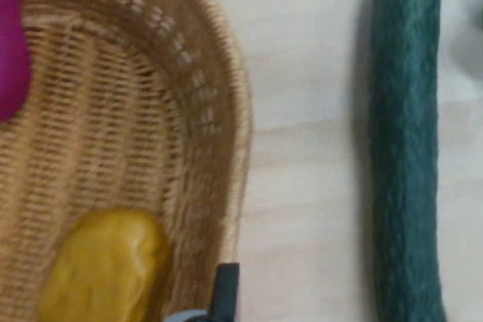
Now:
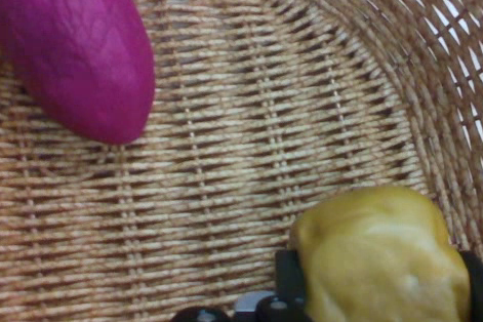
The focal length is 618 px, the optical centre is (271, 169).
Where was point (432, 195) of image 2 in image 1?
[173, 217]
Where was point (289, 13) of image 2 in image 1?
[142, 70]
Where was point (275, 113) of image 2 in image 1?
[105, 131]
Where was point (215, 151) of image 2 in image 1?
[58, 142]
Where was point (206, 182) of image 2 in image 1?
[44, 159]
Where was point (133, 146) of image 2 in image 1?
[11, 122]
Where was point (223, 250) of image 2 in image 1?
[38, 204]
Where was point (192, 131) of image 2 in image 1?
[49, 125]
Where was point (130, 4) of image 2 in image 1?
[19, 42]
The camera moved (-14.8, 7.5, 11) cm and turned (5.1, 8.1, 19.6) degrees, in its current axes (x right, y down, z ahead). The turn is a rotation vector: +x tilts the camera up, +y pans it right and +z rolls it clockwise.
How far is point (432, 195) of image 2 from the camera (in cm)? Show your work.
Same point in image 1: (173, 217)
Lens distortion: small
With the camera's turn undone = (173, 217) rotated by (-5.1, -8.1, -19.6) degrees = (113, 321)
Parallax in x = 113 - 432 = -319 px
Pixels from centre = 113 - 271 = -158 px
Depth = (focal length * move right - pixels from centre * move ahead) / parallax = (618 * (-14.8) - (-158) * 11) / (-319) = (-9146.4 - (-1738)) / (-319) = -7408.4 / (-319) = 23.2 cm
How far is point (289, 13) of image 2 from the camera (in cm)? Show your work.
Same point in image 1: (142, 70)
Lens distortion: small
With the camera's turn undone = (142, 70) rotated by (-5.1, -8.1, -19.6) degrees = (33, 187)
Parallax in x = 33 - 289 = -256 px
Pixels from centre = 33 - 271 = -238 px
Depth = (focal length * move right - pixels from centre * move ahead) / parallax = (618 * (-14.8) - (-238) * 11) / (-256) = (-9146.4 - (-2618)) / (-256) = -6528.4 / (-256) = 25.5 cm
